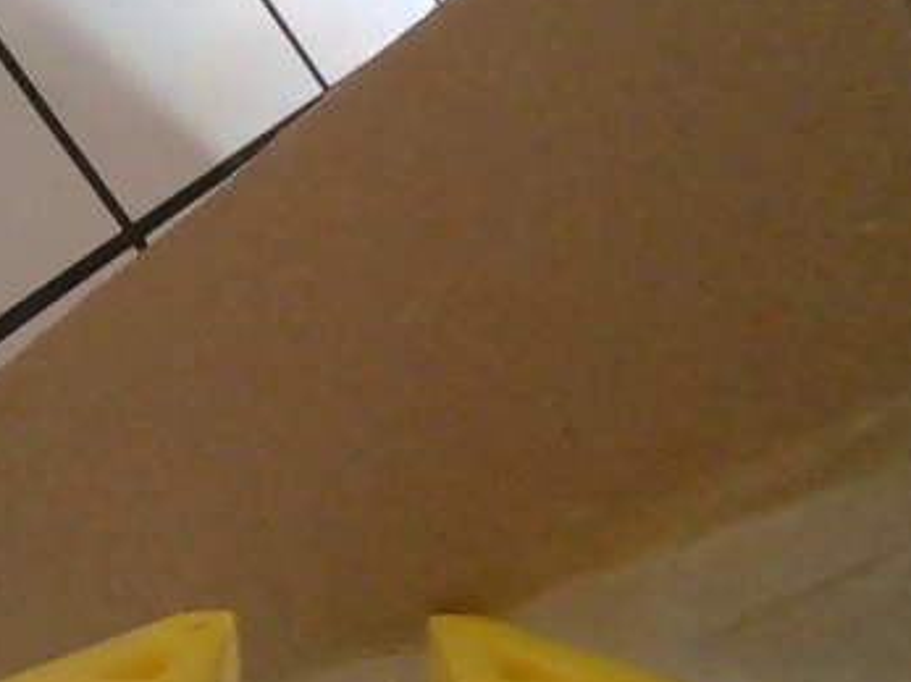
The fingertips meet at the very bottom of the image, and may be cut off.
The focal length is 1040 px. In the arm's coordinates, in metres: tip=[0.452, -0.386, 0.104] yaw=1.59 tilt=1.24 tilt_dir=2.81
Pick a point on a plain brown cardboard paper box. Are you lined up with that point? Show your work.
Plain brown cardboard paper box: at (668, 308)
Where the gripper would land, going straight down: (331, 664)
Error right in the picture ≈ -0.003 m
Error up in the picture ≈ 0.018 m
Picture right, in the arm's axes = (cos(yaw), sin(yaw)) = (cos(1.59), sin(1.59)) = (-0.019, 1.000)
Picture up, in the arm's axes = (-sin(yaw), cos(yaw)) = (-1.000, -0.019)
Move = error right × picture right + error up × picture up = -0.003 × (-0.019, 1.000) + 0.018 × (-1.000, -0.019) = (-0.018, -0.003) m
Goal = tip + move = (0.452, -0.386) + (-0.018, -0.003) = (0.434, -0.389) m
Distance to move = √((-0.018)² + (-0.003)²) = 0.018 m
Lined up (within 0.02 m)? 0.018 < 0.02, so yes
